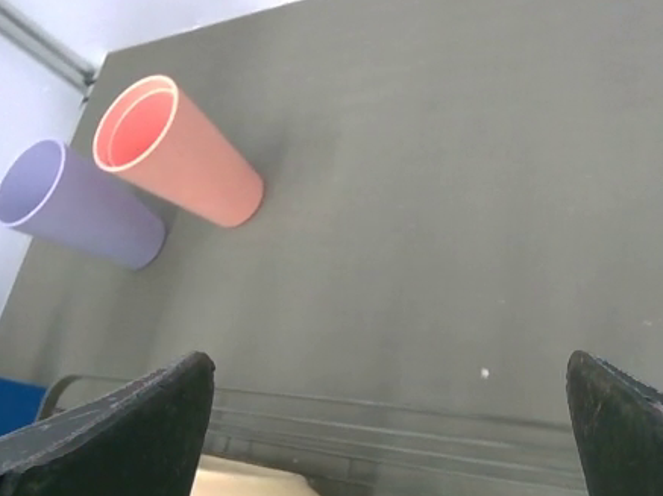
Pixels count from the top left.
Would the test x < width / 2 evaluate to true for the lighter orange-pink cup? yes
If air were blown at the lighter orange-pink cup from the photo's middle outward, which way would the lighter orange-pink cup be pushed, left or right? left
